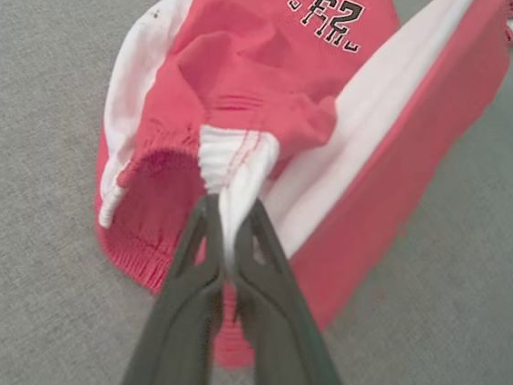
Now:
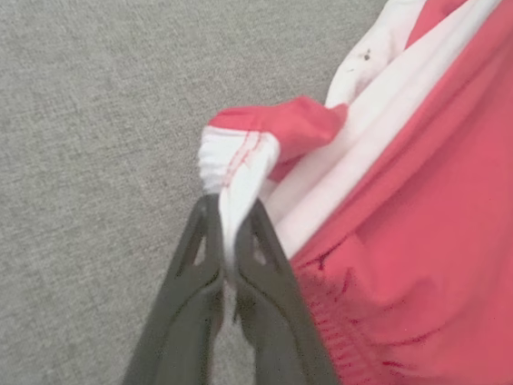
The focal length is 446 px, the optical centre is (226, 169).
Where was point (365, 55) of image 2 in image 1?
[155, 18]
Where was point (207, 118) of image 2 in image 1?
[38, 74]
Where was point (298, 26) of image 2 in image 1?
[113, 7]
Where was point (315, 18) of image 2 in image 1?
[128, 0]
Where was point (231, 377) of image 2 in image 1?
[53, 220]
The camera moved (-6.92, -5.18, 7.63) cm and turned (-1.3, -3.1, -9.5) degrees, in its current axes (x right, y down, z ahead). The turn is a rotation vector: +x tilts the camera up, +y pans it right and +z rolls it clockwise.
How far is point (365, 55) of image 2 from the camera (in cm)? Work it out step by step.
Match in image 1: (155, 18)
Lens distortion: small
With the camera's turn undone = (155, 18) rotated by (1.3, 3.1, 9.5) degrees = (206, 0)
Disparity in x = 206 − 365 = -159 px
Pixels from centre = 206 − 226 = -20 px
Depth = (focal length × move right − pixels from centre × move ahead) ÷ disparity = (446 × (-6.92) − (-20) × 7.63) ÷ (-159) = (-3086.32 − (-152.6)) ÷ (-159) = -2933.72 ÷ (-159) = 18.5 cm
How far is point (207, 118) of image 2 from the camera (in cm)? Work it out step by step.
Match in image 1: (38, 74)
Lens distortion: small
With the camera's turn undone = (38, 74) rotated by (1.3, 3.1, 9.5) degrees = (83, 38)
Disparity in x = 83 − 207 = -124 px
Pixels from centre = 83 − 226 = -143 px
Depth = (focal length × move right − pixels from centre × move ahead) ÷ disparity = (446 × (-6.92) − (-143) × 7.63) ÷ (-124) = (-3086.32 − (-1091.09)) ÷ (-124) = -1995.23 ÷ (-124) = 16.1 cm
